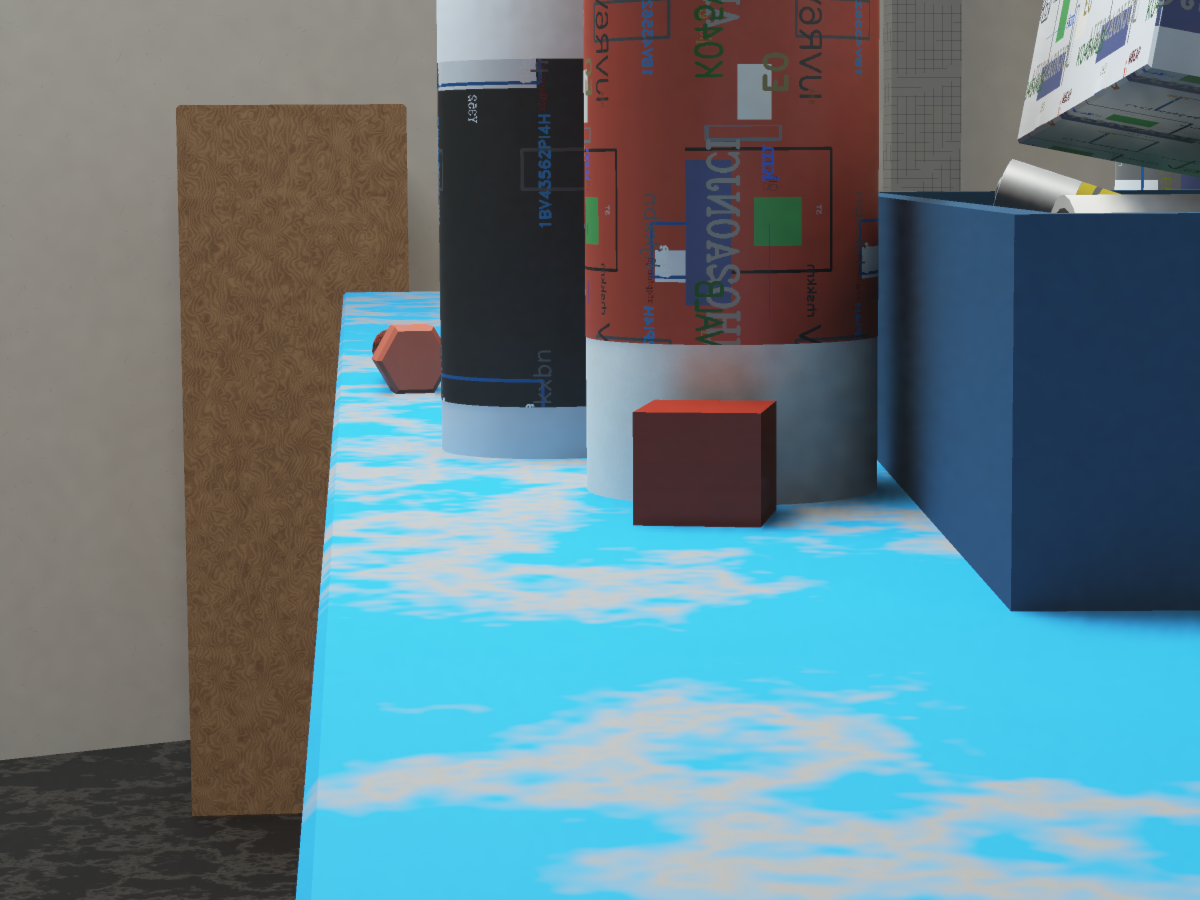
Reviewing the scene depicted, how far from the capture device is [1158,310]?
51.2cm

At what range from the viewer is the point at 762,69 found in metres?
0.67

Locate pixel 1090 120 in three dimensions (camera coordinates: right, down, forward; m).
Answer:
(0.117, -0.079, 0.652)

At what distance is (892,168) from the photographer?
4.02m

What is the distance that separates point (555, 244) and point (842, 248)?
124 mm

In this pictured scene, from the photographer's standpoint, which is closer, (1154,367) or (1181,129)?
(1154,367)

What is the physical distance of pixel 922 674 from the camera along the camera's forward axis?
1.494ft

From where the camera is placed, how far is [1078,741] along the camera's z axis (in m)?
0.40

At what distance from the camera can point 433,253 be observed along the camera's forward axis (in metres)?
4.27

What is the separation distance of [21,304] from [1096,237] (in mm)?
3596

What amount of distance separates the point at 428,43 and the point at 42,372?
0.79m

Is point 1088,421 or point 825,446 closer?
point 1088,421

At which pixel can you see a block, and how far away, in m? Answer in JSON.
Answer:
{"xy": [704, 463], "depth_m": 0.639}

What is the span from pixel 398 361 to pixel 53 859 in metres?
2.57

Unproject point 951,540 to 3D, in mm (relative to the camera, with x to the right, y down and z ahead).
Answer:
(78, 20, 609)

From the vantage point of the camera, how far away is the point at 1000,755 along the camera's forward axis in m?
0.39

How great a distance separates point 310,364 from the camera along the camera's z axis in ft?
11.83

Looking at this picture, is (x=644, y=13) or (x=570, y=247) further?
(x=570, y=247)
